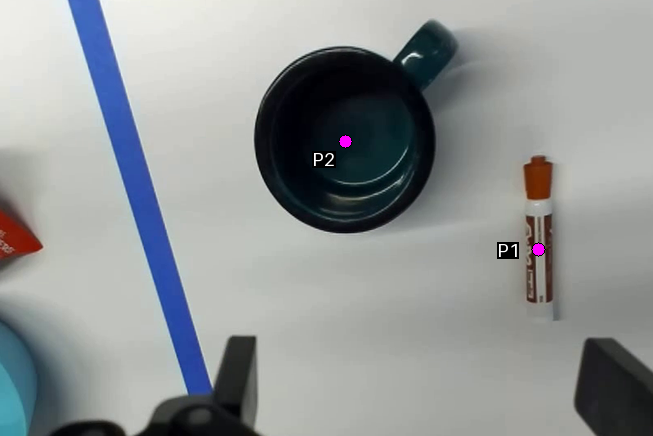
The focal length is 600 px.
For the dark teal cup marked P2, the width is 10cm.
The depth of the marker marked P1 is 42cm.
